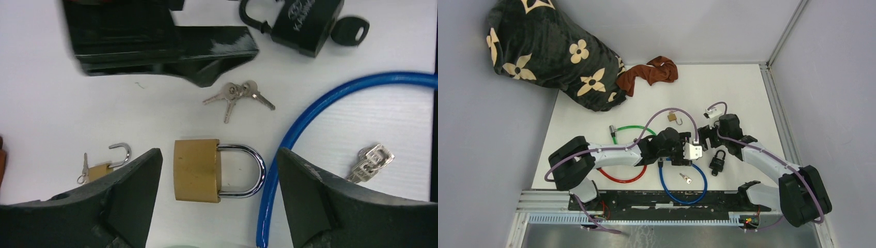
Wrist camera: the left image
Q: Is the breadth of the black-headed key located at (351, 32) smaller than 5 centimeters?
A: yes
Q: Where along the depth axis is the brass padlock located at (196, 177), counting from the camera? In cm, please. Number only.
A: 23.5
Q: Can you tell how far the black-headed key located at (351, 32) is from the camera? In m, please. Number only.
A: 0.192
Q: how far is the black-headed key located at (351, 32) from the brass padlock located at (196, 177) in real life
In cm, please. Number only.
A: 20.0
